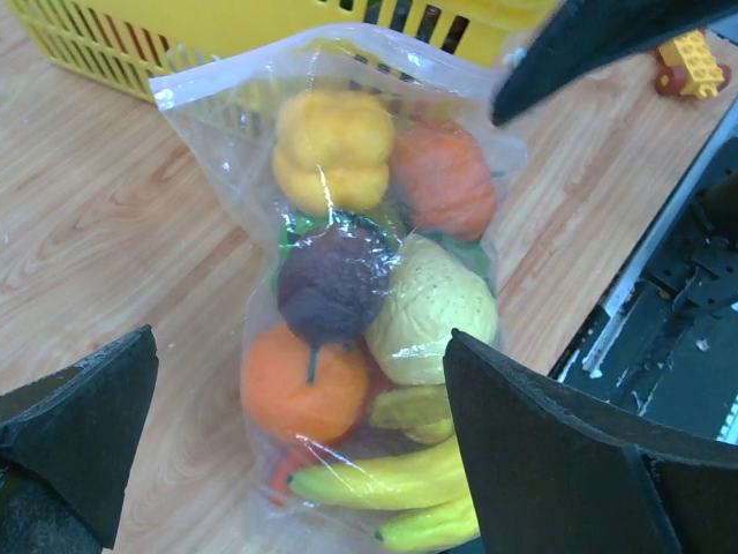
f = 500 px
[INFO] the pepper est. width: 2.6 in
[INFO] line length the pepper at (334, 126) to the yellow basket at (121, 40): 9.5 in
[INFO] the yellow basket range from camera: 15.7 in
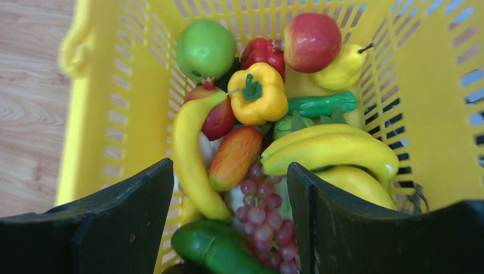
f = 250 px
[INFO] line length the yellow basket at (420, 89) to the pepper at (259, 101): 6.5 in
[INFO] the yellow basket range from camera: 9.4 in
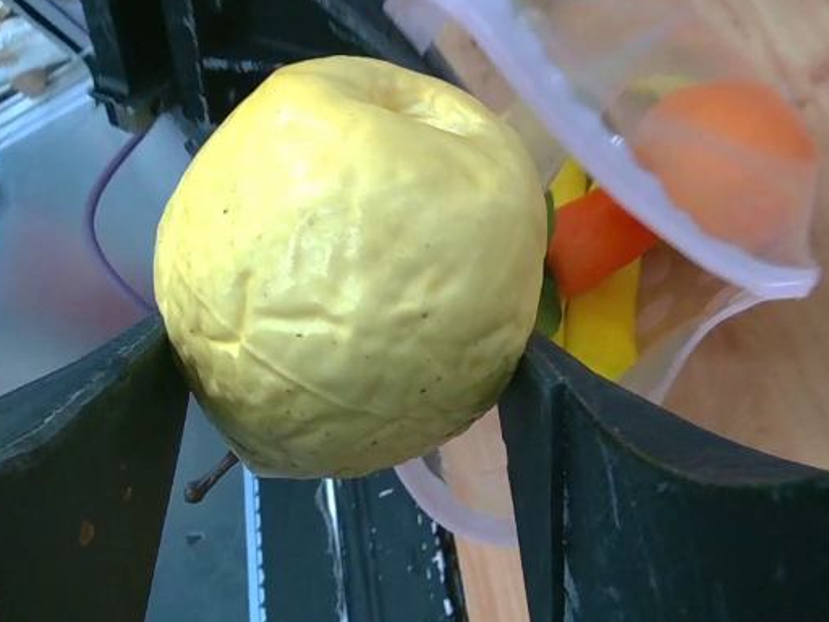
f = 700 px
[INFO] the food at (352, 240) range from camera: 3.9 in
